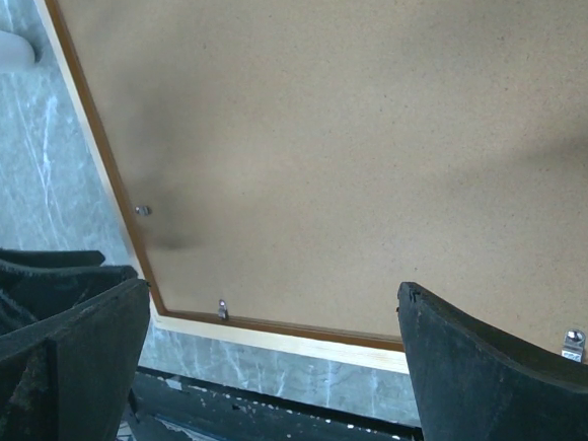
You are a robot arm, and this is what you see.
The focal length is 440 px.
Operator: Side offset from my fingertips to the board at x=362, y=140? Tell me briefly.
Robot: Close to 0.045 m right.
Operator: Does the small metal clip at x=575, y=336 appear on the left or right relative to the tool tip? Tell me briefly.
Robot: I'd say right.
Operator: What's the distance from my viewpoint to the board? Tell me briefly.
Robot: Its depth is about 0.239 m.
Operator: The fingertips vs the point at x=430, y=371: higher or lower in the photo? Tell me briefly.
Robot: The fingertips are higher in the photo.
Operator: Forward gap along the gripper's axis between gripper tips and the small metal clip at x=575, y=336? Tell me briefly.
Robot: Estimated 0.014 m.
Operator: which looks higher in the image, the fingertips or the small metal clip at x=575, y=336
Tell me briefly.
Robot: The fingertips are higher in the image.
